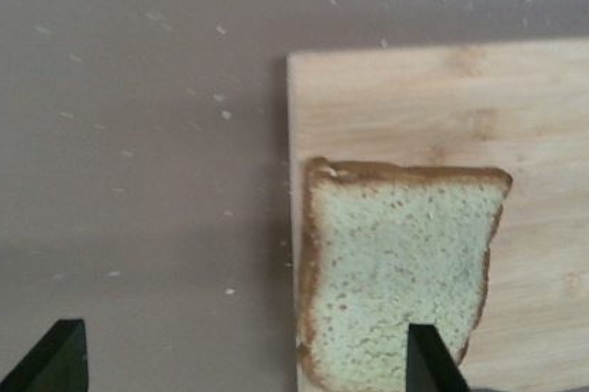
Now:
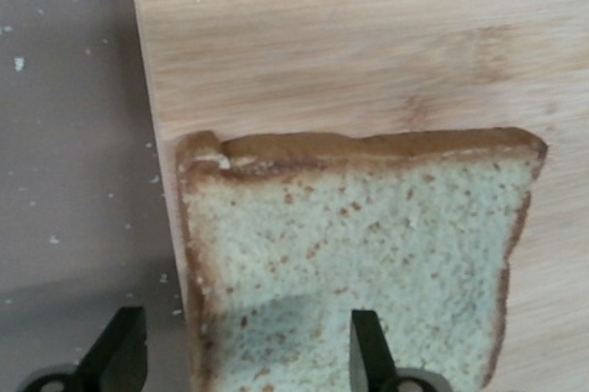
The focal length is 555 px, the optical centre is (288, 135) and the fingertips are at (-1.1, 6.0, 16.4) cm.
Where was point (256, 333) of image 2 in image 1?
[340, 271]
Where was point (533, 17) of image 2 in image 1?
[509, 105]
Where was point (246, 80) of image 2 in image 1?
[344, 131]
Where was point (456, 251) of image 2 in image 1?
[457, 236]
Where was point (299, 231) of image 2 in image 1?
[368, 214]
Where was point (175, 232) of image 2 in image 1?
[296, 212]
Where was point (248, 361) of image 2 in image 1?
[334, 287]
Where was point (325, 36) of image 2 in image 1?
[388, 110]
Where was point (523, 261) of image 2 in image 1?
[503, 254]
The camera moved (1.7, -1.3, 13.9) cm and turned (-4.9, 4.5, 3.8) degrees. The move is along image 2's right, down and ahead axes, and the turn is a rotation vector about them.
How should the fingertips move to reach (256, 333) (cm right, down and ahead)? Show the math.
In image 1: (340, 271)
Lens distortion: small
Without the rotation = (340, 271) rotated by (4.9, -4.5, -3.8) degrees = (303, 219)
Shift in y = 219 - 333 = -114 px
Pixels from centre = 219 - 135 = 84 px
Depth = (focal length · move down - pixels from centre · move ahead) / shift = (555 · (-1.3) - 84 · 13.9) / (-114) = (-721.5 - 1167.6) / (-114) = -1889.1 / (-114) = 16.6 cm
Right of the camera = (x - centre x) · depth / focal length = (256 - 288) · 16.6 / 555 = -1.0 cm
Down from the camera = (y - centre y) · depth / focal length = (333 - 135) · 16.6 / 555 = 5.9 cm
From the fingertips = (right, down, depth) - fingertips = (-1.0, 5.9, 16.6) - (-1.1, 6.0, 16.4) = (0.1, -0.1, 0.2) cm
Between the fingers? yes
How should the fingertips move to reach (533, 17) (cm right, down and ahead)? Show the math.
In image 1: (509, 105)
Lens distortion: small
Without the rotation = (509, 105) rotated by (4.9, -4.5, -3.8) degrees = (458, 46)
Shift in x = 458 - 533 = -75 px
Pixels from centre = 458 - 288 = 170 px
Depth = (focal length · move right - pixels from centre · move ahead) / shift = (555 · 1.7 - 170 · 13.9) / (-75) = (943.5 - 2363) / (-75) = -1419.5 / (-75) = 18.9 cm
Right of the camera = (x - centre x) · depth / focal length = (533 - 288) · 18.9 / 555 = 8.3 cm
Down from the camera = (y - centre y) · depth / focal length = (17 - 135) · 18.9 / 555 = -4.0 cm
From the fingertips = (right, down, depth) - fingertips = (8.3, -4.0, 18.9) - (-1.1, 6.0, 16.4) = (9.4, -10.0, 2.5) cm
Between the fingers? no
